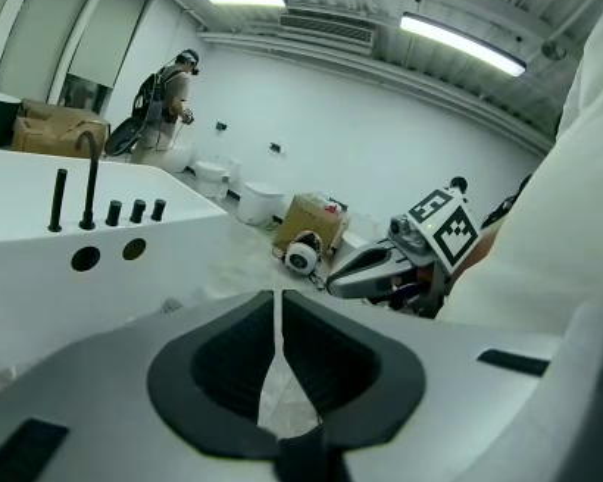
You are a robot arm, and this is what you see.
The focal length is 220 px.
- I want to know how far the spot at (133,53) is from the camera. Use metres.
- 1.93m
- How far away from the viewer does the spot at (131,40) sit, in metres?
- 1.80m
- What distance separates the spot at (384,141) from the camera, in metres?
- 2.66m
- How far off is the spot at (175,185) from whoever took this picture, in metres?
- 1.20m
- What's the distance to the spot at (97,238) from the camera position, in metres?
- 0.56m
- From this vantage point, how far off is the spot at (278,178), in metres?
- 3.15m
